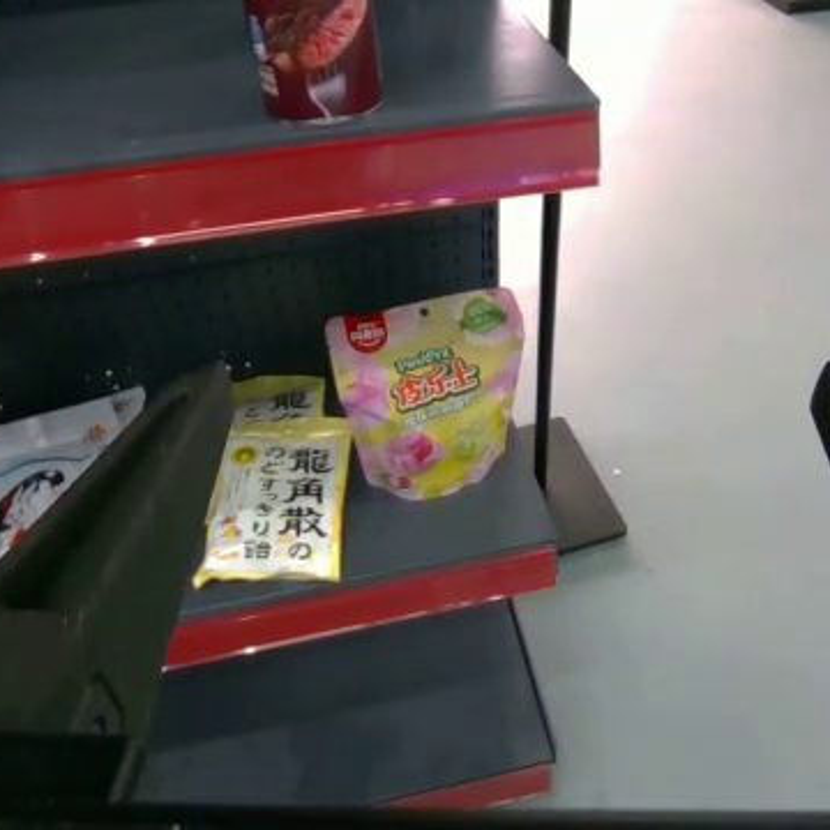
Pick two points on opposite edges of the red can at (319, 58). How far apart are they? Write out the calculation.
True size ≈ 5.9 cm
Edges: (260, 62), (378, 55)
Size in pixels = √((378 − 260)² + (62 − 55)²) = 118 px
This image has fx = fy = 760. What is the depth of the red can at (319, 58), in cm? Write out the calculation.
Distance = focal length × true size ÷ size in pixels = 760 × 5.9 ÷ 118 = 38.0 cm
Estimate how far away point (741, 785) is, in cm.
106.0
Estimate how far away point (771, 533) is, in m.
1.339
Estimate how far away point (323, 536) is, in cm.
70.4
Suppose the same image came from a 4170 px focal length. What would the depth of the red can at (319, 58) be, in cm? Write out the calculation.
Distance = focal length × true size ÷ size in pixels = 4170 × 5.9 ÷ 118 = 208.5 cm
